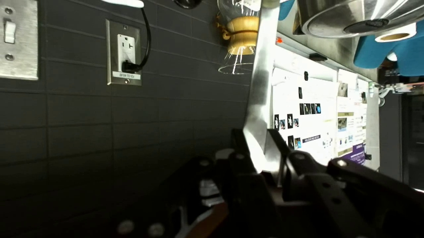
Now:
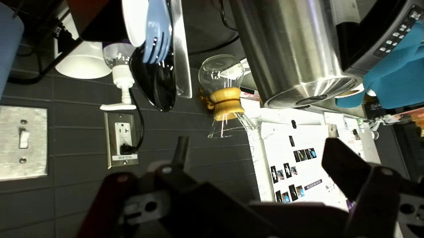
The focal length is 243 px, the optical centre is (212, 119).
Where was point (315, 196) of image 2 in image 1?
[310, 149]
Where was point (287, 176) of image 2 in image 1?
[289, 126]
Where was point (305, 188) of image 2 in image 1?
[303, 141]
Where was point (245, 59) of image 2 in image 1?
out of view
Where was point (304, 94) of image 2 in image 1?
[360, 14]
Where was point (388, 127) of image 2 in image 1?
[396, 96]
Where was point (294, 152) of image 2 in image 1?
[301, 104]
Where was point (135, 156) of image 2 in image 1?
[138, 76]
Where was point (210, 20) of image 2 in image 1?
out of view
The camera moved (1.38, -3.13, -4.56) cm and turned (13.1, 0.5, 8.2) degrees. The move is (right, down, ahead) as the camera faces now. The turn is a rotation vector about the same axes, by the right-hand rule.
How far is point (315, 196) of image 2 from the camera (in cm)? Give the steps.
Same point in image 1: (310, 149)
Lens distortion: small
Without the rotation = (310, 149) rotated by (-13.1, -0.5, -8.2) degrees = (320, 192)
Disparity in x = 320 - 315 = 5 px, too small to triangulate
Depth ~ 147.6 cm
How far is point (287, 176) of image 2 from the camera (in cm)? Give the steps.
Same point in image 1: (289, 126)
Lens distortion: small
Without the rotation = (289, 126) rotated by (-13.1, -0.5, -8.2) degrees = (293, 171)
Disparity in x = 293 - 287 = 6 px, too small to triangulate
Depth ~ 127.2 cm
